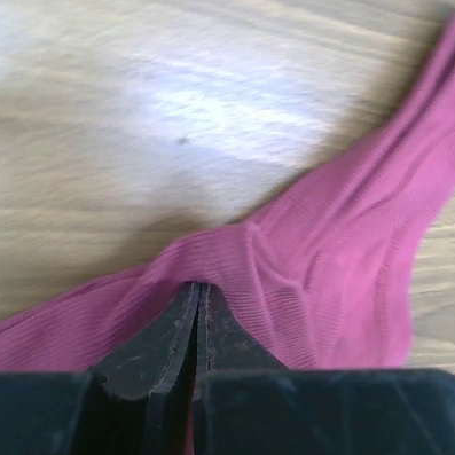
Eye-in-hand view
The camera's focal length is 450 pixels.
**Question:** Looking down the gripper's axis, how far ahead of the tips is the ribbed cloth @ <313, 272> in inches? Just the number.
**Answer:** 0.9

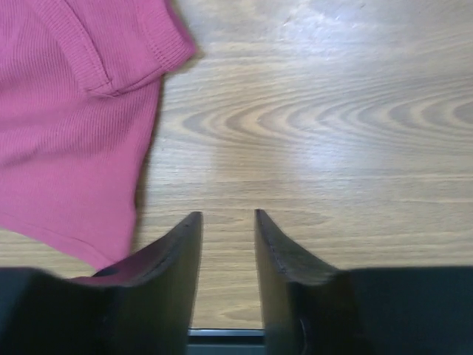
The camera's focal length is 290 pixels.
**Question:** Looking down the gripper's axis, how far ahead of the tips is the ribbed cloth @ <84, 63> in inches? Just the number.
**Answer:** 3.8

